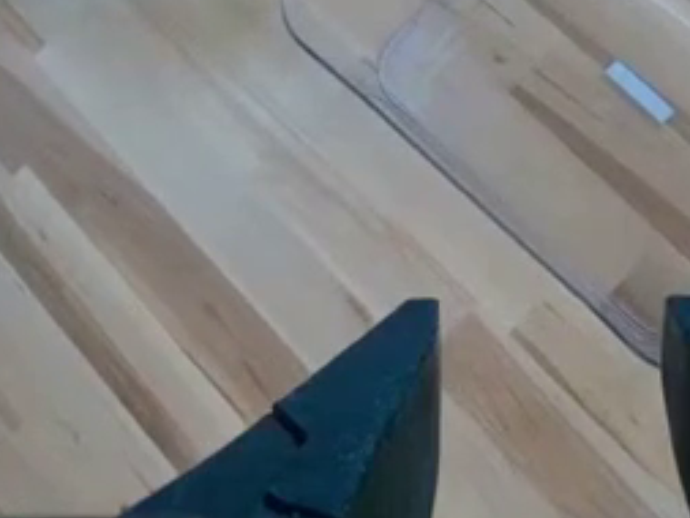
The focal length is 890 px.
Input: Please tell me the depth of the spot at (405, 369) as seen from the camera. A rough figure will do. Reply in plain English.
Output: Relative to the camera, the spot at (405, 369) sits at a depth of 8 centimeters.
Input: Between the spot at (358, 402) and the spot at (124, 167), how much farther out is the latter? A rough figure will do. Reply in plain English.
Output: The offset in depth of the spot at (124, 167) relative to the spot at (358, 402) is 45 centimeters.
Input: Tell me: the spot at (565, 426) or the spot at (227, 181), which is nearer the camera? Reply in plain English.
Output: Between the spot at (565, 426) and the spot at (227, 181), the lens is nearest to the spot at (565, 426).
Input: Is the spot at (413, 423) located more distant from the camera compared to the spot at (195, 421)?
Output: no
